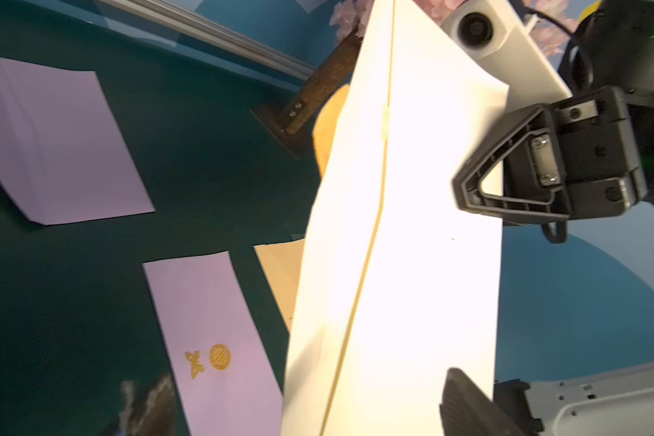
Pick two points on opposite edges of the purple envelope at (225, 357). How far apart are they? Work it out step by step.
Actual size ≈ 10.2 cm
Endpoints: (173, 372), (263, 347)
Apparent size = √((263 − 173)² + (372 − 347)²) = 93 px
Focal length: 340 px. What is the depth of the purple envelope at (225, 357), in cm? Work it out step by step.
Depth = focal length × actual size / apparent size = 340 × 10.2 / 93 = 37.3 cm
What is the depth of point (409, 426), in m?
0.136
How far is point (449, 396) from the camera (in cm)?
8.6
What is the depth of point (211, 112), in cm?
58.7
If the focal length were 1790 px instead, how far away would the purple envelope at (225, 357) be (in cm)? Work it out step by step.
Depth = focal length × actual size / apparent size = 1790 × 10.2 / 93 = 196.3 cm
